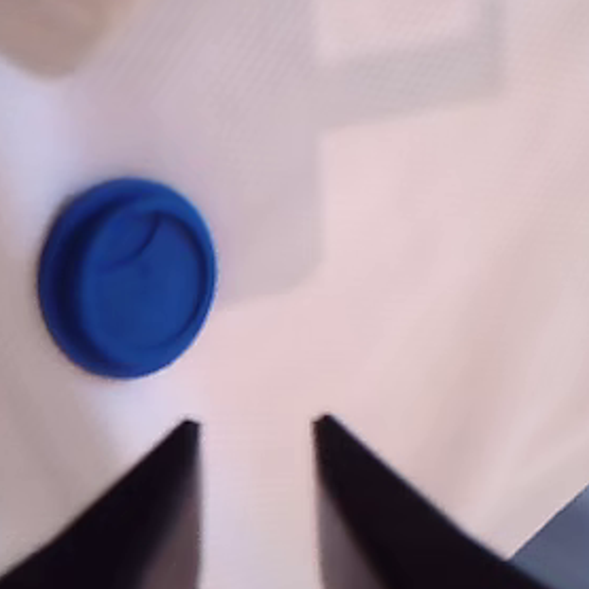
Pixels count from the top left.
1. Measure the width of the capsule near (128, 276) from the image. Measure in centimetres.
~4.0 cm
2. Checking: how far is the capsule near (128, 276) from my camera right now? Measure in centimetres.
~21.1 cm
